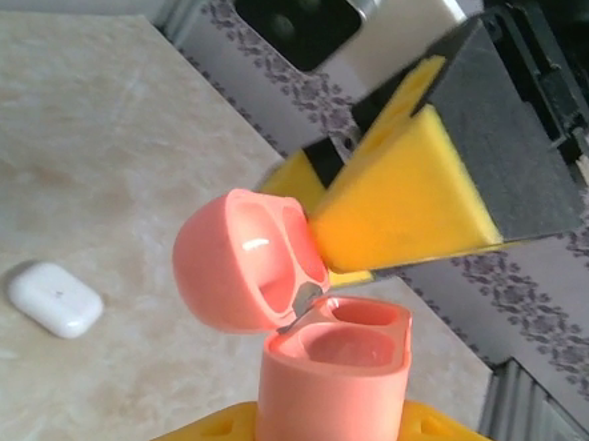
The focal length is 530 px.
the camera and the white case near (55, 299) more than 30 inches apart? No.
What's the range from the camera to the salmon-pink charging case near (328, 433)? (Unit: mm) 65 millimeters.
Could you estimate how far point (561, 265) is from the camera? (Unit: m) 0.680 meters.
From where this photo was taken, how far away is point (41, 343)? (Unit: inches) 14.3 inches.
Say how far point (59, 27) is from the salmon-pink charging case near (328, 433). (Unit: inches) 26.9 inches.
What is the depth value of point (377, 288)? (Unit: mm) 661 millimeters.
